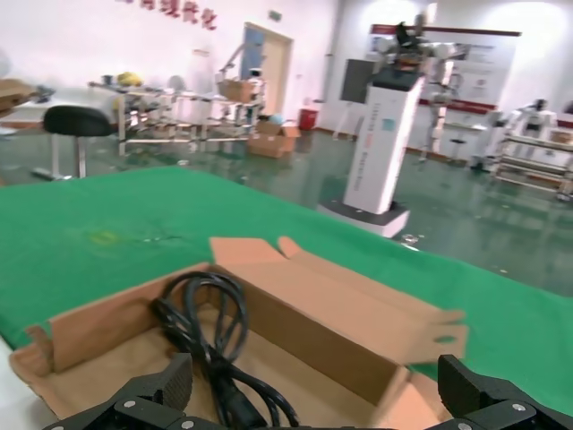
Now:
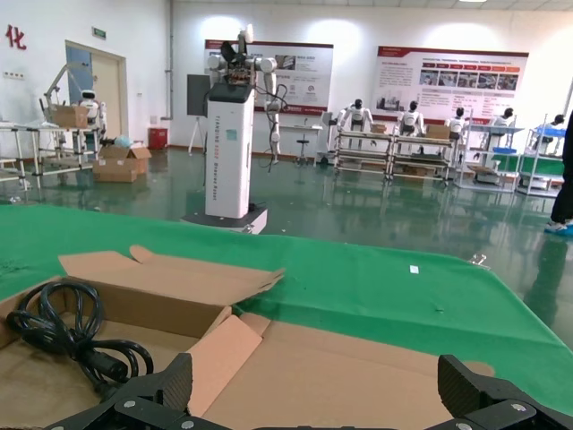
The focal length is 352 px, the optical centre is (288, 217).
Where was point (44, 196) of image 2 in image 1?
[205, 160]
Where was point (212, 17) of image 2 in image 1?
[381, 1]
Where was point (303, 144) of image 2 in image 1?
[458, 144]
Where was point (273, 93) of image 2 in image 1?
[443, 83]
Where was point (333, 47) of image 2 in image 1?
[520, 35]
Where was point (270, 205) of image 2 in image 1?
[411, 206]
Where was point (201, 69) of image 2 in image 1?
[362, 54]
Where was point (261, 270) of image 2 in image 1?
[428, 303]
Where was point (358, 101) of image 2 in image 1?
[540, 102]
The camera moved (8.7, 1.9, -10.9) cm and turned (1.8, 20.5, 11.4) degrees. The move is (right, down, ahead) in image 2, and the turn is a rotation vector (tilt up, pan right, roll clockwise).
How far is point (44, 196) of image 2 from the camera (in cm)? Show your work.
In image 1: (205, 160)
Lens distortion: small
Corrected for the turn = (205, 160) rotated by (-1.8, -20.5, -11.4) degrees = (43, 197)
Parallax in x = 43 - 44 = -1 px, too small to triangulate
Depth by eye ≈ 390.7 cm
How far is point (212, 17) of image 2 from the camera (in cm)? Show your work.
In image 1: (381, 1)
Lens distortion: small
Corrected for the turn = (381, 1) rotated by (-1.8, -20.5, -11.4) degrees = (211, 16)
Parallax in x = 211 - 212 = -1 px, too small to triangulate
Depth by eye ≈ 663.9 cm
